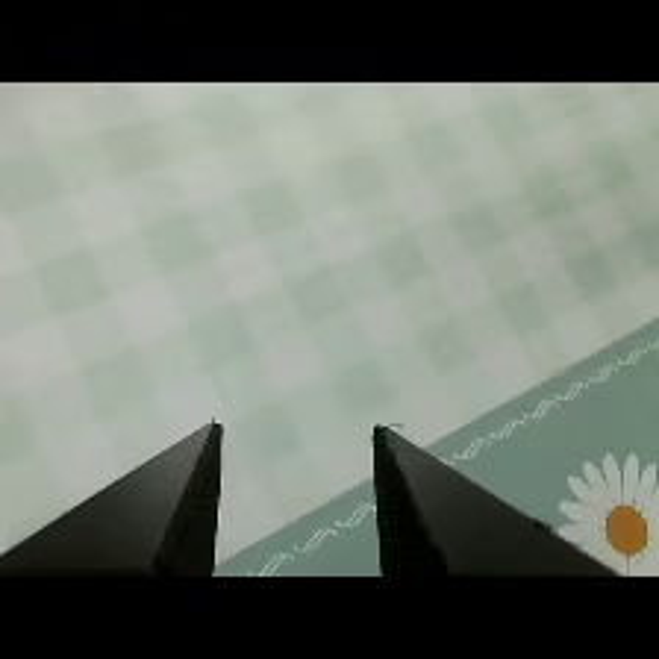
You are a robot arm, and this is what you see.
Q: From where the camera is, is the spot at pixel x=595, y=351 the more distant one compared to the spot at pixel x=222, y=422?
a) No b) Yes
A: b
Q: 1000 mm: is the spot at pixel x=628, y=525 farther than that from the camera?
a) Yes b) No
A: b
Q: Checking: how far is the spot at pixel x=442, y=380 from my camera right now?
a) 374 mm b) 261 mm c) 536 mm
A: c
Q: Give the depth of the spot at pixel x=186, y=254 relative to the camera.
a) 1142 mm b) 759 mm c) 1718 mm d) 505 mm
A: d
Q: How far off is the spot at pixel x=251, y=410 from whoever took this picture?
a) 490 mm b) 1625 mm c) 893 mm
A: a
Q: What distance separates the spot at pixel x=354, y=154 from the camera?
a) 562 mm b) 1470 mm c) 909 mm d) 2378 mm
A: a
